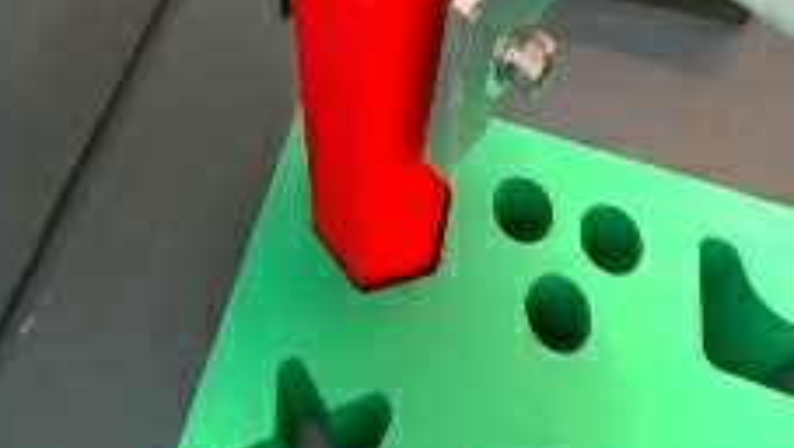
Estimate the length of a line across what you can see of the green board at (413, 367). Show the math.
Physical size ≈ 20.7 cm
Endpoints: (211, 367), (781, 367)
Size in the image = 781 - 211 = 570 px
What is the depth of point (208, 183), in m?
0.277
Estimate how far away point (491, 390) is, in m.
0.176
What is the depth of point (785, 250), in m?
0.192
